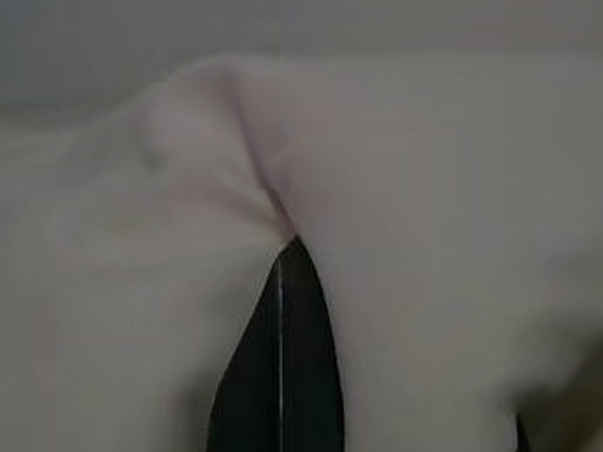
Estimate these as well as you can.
Question: Where along the depth axis is the surface at (305, 288), counting from the camera in m?
Answer: 0.080m, roughly.

Question: 0.11m: is the cloth at (456, 233) farther than that from the camera?
Answer: No.

Question: What is the Euclidean distance between the surface at (7, 27) and the cloth at (456, 233) in m?
Answer: About 0.923m, straight-line.

Question: Report the depth value at the surface at (260, 181). (in m)
Answer: 0.126m.

Question: Depth-wise, which is further back, the surface at (7, 27) or the surface at (575, 300)?
Answer: The surface at (7, 27).

